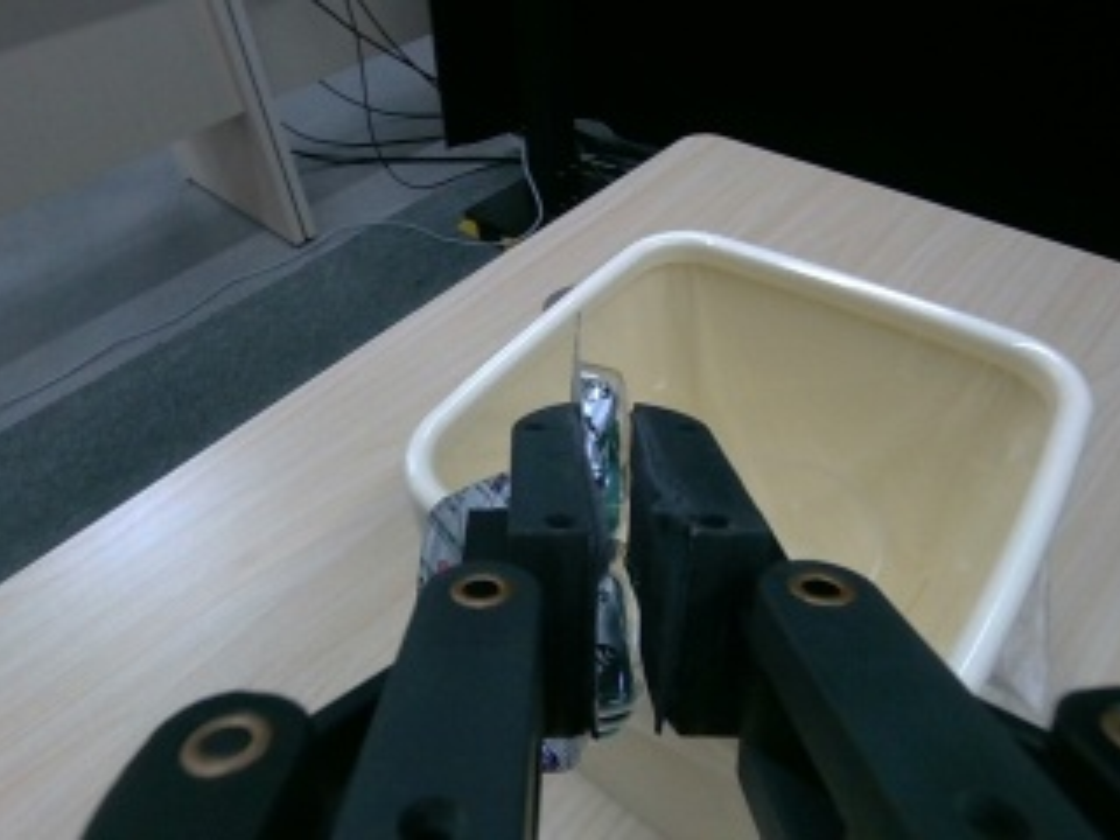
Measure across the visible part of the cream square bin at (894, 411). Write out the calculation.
Physical span ≈ 15.8 cm
Opposite edges: (502, 351), (1052, 526)
Apparent span = sqrt((1052 - 502)^2 + (526 - 351)^2) = 577 px
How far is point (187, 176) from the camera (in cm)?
197.5
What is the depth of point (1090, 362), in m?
0.427
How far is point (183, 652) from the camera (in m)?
0.342
